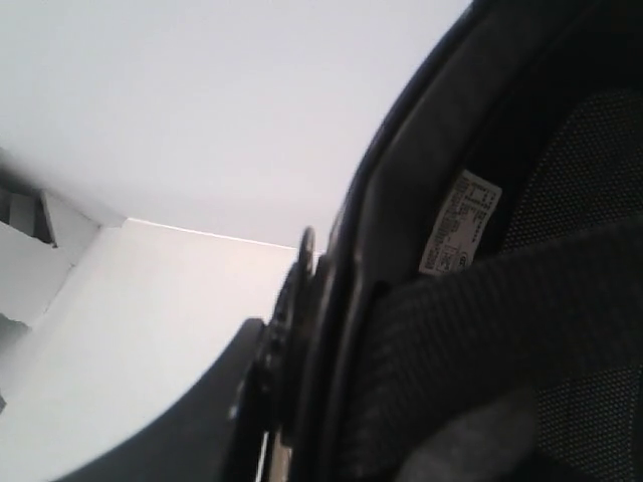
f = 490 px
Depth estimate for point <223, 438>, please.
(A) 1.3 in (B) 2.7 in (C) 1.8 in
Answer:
B
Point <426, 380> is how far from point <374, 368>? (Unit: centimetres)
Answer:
0.7 cm
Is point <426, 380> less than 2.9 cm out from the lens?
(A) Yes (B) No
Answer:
B
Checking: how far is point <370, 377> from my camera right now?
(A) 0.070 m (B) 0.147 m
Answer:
A
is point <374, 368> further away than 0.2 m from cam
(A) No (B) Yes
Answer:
A
